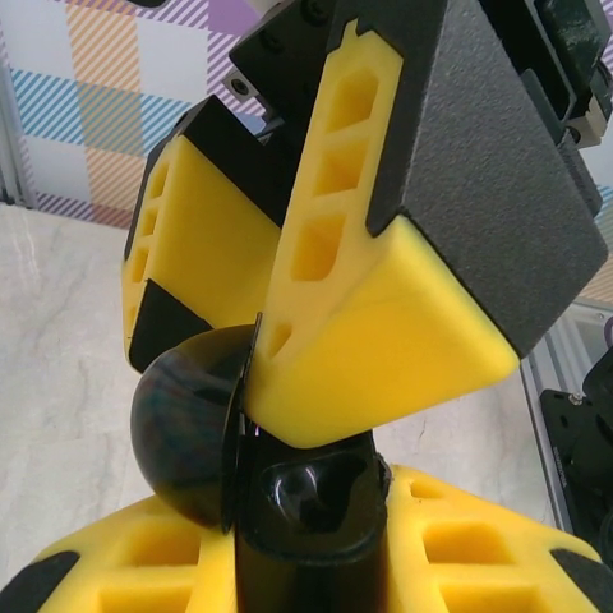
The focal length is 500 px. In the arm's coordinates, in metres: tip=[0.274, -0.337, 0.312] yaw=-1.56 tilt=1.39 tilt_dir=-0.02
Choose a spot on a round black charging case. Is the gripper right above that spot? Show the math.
Round black charging case: at (291, 517)
Going straight down, the gripper lands at: (313, 497)
Error right in the picture: about -0.005 m
Error up in the picture: about -0.017 m
Picture right, in the arm's axes = (cos(yaw), sin(yaw)) = (cos(-1.56), sin(-1.56)) = (0.011, -1.000)
Picture up, in the arm's axes = (-sin(yaw), cos(yaw)) = (1.000, 0.011)
Move = error right * picture right + error up * picture up = -0.005 * (0.011, -1.000) + (-0.017) * (1.000, 0.011) = (-0.017, 0.005) m
New position = tip + move = (0.274, -0.337) + (-0.017, 0.005) = (0.257, -0.332) m
Length of the move = sqrt((-0.017)^2 + 0.005^2) = 0.018 m
Lined up (within 0.02 m)? 0.018 < 0.02, so yes
